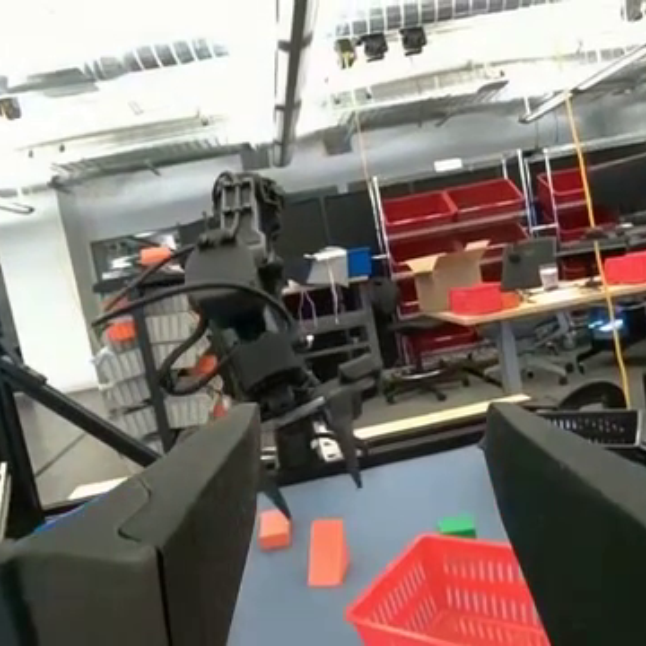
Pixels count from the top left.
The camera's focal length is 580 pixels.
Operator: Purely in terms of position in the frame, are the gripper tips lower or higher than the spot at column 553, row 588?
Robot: Higher
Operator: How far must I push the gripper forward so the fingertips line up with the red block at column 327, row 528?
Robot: 13.1 in
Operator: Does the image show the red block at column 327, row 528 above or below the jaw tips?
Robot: Below
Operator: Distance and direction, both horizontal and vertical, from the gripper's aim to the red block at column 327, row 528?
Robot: Left by 0.0 in, down by 11.9 in
